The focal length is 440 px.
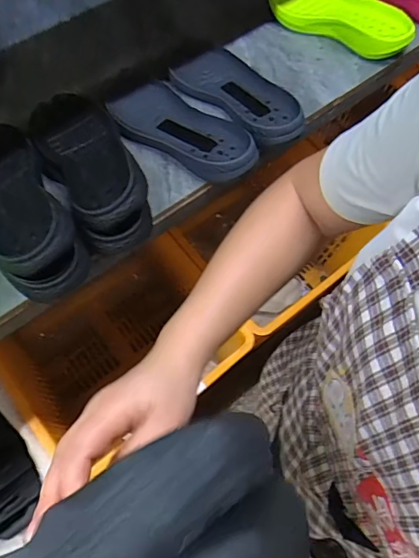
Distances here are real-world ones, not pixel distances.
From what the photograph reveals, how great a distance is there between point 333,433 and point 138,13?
2.917 feet

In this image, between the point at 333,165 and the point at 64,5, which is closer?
the point at 333,165

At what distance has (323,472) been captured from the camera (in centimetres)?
41.6

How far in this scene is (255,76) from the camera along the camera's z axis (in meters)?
0.71

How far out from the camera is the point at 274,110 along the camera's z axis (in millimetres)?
653

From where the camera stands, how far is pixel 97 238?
1.760 ft

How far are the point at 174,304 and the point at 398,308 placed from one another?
1.12m

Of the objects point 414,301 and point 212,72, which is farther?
point 212,72

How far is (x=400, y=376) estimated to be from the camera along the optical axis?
245mm

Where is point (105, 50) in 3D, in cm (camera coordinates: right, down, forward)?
(-21.5, -47.2, 90.7)

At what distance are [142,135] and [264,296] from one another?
1.270 feet

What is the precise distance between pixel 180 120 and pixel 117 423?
513 millimetres

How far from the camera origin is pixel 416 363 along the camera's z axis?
9.05 inches

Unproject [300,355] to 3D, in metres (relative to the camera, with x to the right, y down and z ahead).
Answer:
(0.111, 0.093, 0.537)

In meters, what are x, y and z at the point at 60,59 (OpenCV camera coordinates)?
(-0.291, -0.429, 0.860)

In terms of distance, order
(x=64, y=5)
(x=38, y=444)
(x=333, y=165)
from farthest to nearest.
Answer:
(x=64, y=5)
(x=38, y=444)
(x=333, y=165)

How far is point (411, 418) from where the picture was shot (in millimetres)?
235

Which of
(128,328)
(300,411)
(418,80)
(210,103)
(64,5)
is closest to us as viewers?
(418,80)

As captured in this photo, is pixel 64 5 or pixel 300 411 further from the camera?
pixel 64 5

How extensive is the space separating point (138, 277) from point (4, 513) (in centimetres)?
74.1

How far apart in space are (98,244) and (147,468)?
14.92 inches

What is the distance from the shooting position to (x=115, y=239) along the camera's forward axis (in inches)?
21.00

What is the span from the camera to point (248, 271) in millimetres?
376
